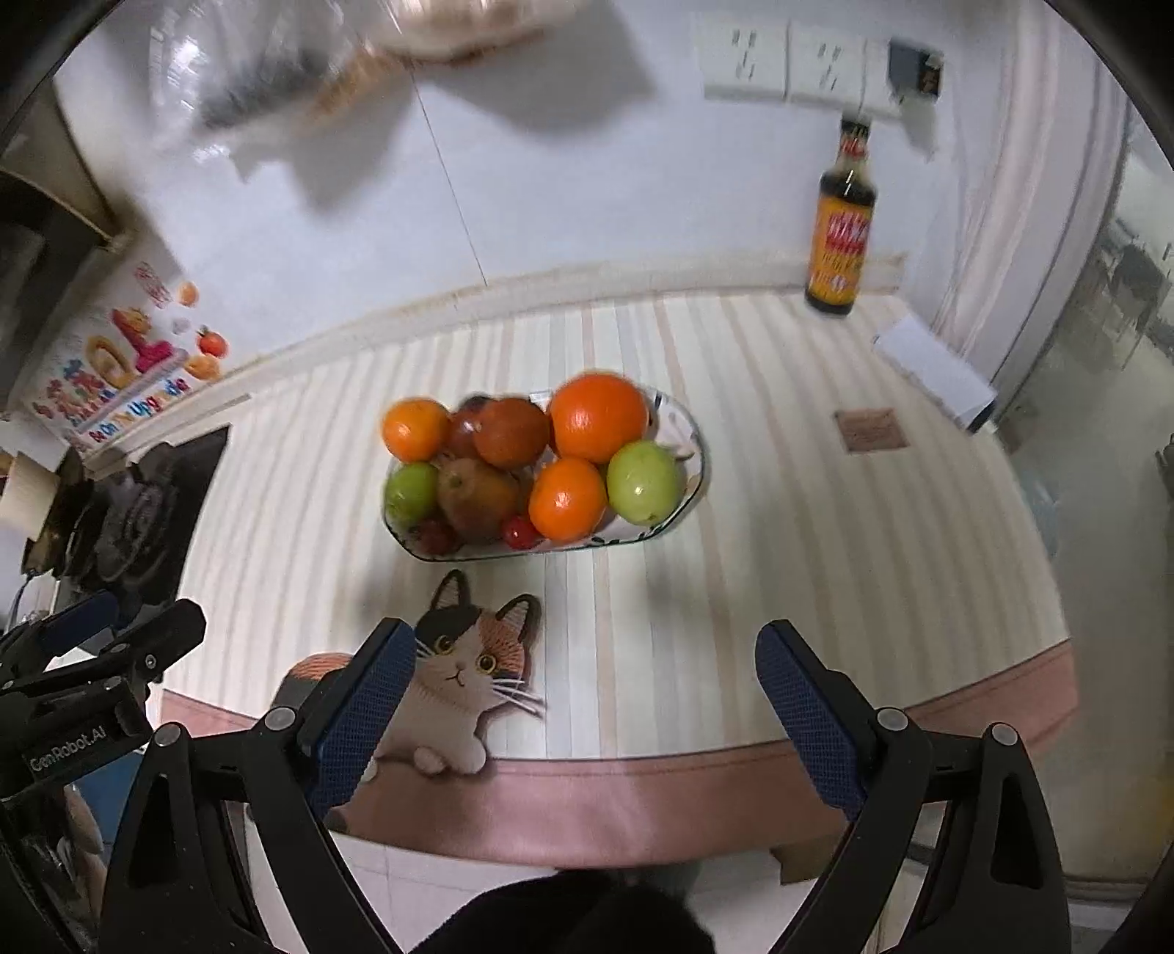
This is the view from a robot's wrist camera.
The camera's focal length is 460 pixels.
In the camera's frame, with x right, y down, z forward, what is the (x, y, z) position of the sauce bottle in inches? 10.4, -12.3, 12.6
